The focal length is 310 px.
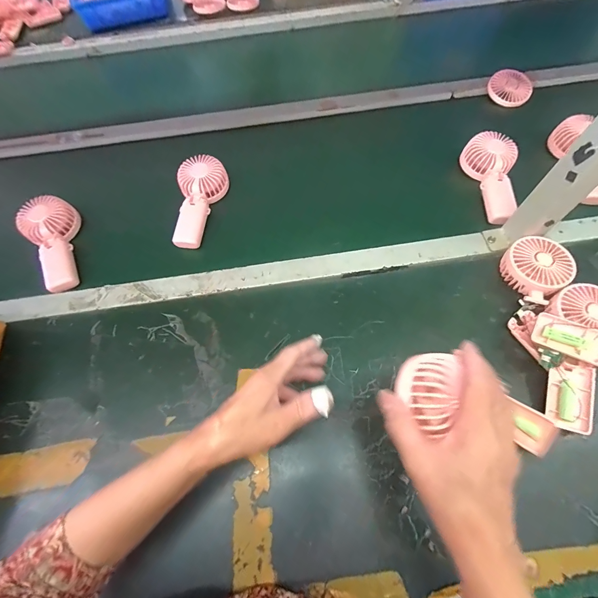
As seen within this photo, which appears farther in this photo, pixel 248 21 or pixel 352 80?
pixel 352 80

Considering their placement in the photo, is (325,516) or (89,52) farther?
(89,52)

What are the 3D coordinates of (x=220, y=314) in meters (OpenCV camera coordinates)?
(-0.121, 0.023, 0.481)

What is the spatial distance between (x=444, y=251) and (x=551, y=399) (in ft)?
0.813

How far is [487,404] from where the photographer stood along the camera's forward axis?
239mm

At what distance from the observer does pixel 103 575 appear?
28.2 cm

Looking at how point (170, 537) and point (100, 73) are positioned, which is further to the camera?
point (100, 73)

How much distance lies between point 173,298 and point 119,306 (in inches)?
3.43

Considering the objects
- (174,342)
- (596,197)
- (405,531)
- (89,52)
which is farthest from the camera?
(89,52)

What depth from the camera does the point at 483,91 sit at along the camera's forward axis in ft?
2.266

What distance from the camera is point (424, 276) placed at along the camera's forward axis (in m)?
0.498

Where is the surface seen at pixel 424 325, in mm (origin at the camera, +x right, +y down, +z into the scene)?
(189, 40, 466)

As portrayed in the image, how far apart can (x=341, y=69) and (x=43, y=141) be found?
34.51 inches

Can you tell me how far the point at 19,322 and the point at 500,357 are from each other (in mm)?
724

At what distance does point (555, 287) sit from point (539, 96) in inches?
19.79

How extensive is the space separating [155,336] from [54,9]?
1.266 metres

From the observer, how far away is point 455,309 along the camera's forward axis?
1.554 ft

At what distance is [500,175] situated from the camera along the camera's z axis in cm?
54.9

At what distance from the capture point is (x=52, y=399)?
0.434 metres

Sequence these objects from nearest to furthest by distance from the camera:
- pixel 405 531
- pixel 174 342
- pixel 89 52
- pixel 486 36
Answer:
pixel 405 531
pixel 174 342
pixel 89 52
pixel 486 36

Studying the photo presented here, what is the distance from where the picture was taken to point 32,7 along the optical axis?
0.999 m

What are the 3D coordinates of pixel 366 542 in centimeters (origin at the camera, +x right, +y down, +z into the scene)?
(7.5, 27.3, 34.9)

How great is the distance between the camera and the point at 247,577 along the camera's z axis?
33.6 cm
